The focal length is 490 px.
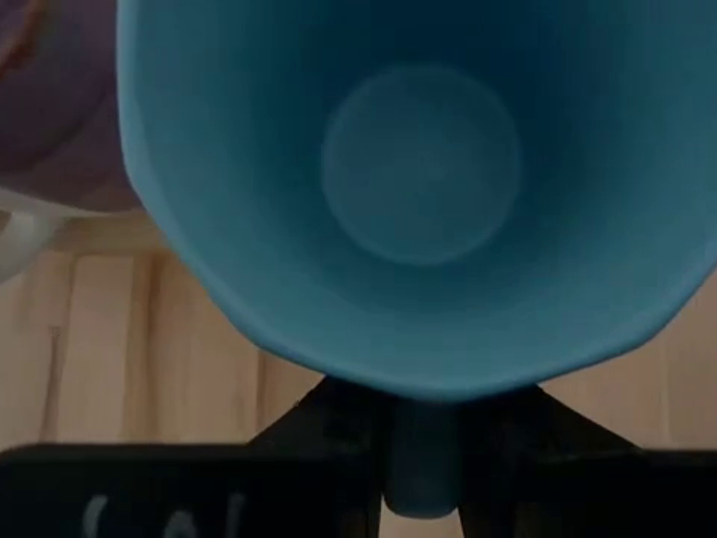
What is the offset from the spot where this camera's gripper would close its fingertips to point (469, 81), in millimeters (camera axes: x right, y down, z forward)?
(15, -68, 14)

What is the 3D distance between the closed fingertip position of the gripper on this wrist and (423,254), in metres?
0.031

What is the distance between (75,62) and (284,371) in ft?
0.821

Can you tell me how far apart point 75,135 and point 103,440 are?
27.4 centimetres

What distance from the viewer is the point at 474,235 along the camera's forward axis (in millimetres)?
128

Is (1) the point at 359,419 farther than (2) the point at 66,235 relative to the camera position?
No

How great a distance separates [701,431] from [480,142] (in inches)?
12.17

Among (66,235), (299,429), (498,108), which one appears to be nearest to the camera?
(299,429)

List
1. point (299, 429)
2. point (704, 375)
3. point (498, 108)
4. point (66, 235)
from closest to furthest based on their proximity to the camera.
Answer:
point (299, 429) < point (498, 108) < point (66, 235) < point (704, 375)

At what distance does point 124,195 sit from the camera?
16.5cm

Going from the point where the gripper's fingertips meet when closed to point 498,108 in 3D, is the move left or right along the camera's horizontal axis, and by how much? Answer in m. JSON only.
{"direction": "right", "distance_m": 0.022}

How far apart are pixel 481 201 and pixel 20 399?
13.92 inches

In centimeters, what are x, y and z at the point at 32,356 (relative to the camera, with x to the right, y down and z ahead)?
(-22.6, 6.1, 33.9)

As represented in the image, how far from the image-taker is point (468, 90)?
0.124 m

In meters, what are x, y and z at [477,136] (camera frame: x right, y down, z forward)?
(0.031, -0.034, 0.125)

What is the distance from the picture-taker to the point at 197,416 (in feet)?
1.077

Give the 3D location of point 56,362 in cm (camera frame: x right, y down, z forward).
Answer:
(-20.9, 6.5, 33.8)

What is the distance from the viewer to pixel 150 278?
34.4cm

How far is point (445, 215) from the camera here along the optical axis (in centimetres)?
12.8

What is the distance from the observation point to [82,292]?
34.4 centimetres

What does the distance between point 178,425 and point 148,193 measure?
0.302 metres

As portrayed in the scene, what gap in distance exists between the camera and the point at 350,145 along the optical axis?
0.421ft

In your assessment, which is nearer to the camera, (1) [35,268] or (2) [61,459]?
(2) [61,459]

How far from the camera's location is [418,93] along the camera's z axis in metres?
0.126

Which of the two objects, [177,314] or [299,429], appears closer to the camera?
[299,429]

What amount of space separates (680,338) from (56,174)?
1.213ft

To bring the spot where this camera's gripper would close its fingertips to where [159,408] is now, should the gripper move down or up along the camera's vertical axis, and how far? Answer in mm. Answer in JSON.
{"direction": "down", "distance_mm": 75}
